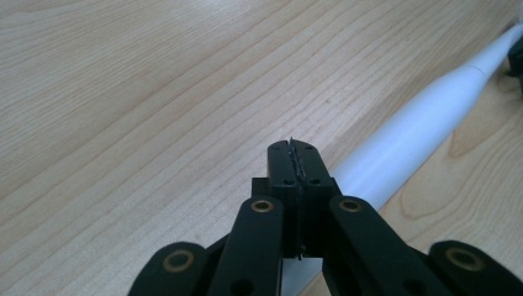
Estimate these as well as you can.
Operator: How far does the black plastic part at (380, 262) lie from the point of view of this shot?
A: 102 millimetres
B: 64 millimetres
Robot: B
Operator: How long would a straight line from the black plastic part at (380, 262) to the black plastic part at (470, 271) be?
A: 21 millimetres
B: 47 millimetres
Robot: A
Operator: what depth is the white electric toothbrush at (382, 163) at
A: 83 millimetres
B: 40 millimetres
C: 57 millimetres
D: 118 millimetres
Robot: D
